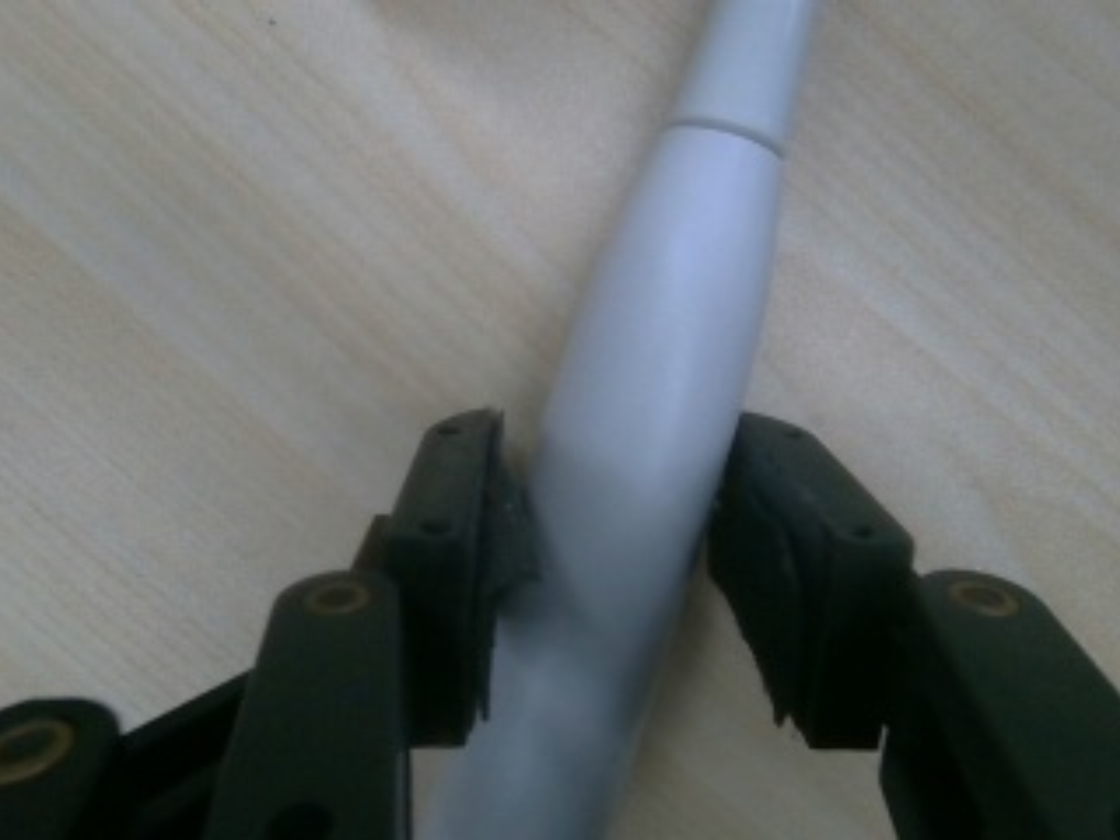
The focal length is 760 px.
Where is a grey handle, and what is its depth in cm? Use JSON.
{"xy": [666, 351], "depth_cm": 8.5}
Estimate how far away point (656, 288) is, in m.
0.09
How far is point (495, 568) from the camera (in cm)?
8.0
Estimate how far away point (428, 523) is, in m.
0.07
